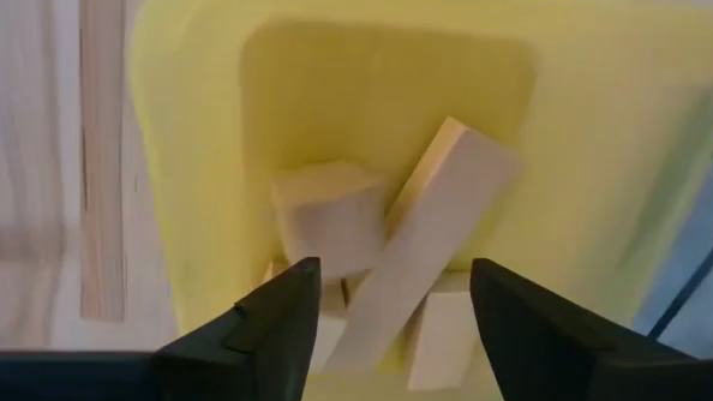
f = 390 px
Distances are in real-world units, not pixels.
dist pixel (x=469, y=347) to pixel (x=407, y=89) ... 12.0 centimetres
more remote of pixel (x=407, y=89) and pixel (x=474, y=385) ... pixel (x=474, y=385)
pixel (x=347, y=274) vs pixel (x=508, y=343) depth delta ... 5.5 centimetres
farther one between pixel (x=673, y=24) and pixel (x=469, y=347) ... pixel (x=469, y=347)
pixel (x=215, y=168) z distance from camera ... 14.0 centimetres
